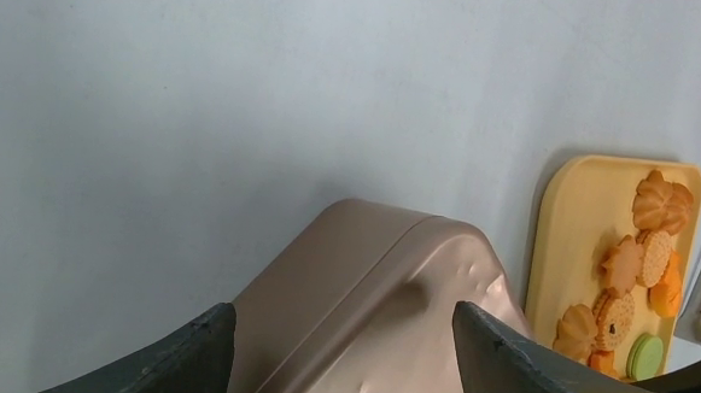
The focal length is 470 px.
Query: Does the yellow tray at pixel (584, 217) appear on the left or right relative to the tool tip?
Result: right
Query: How far must you still advance to be level with the yellow tray, in centimeters? Digits only.
Result: 13.5
